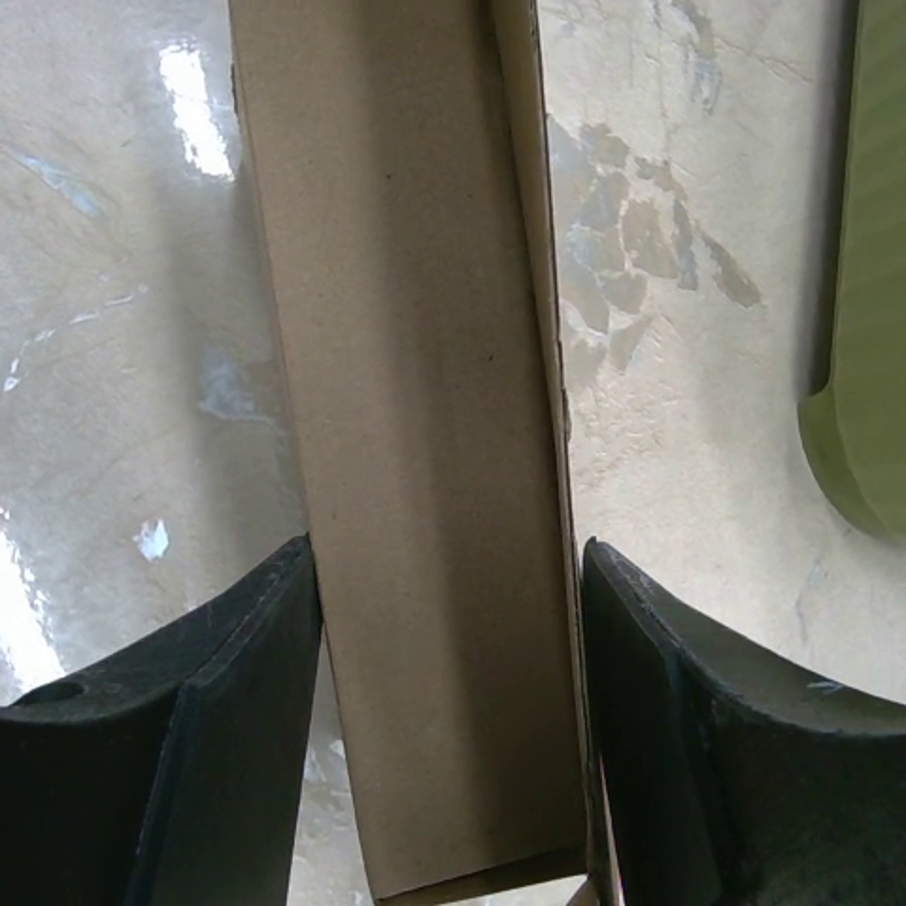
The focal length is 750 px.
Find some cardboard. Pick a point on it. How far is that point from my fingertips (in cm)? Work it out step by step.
Where the fingertips would meet: at (453, 554), depth ~ 14.9 cm
Cardboard: at (384, 112), depth ~ 13.1 cm
Forward = object depth - fingertip depth = 13.1 - 14.9 = -1.8 cm
Right of the fingertips ~ -1.2 cm
Down from the fingertips ~ -8.0 cm
Straight-line distance = sqrt(forward**2 + right**2 + down**2) = sqrt((-1.8)**2 + (-1.2)**2 + (-8.0)**2) = 8.3 cm
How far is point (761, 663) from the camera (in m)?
0.084
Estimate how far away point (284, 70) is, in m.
0.131
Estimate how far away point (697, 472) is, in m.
0.269
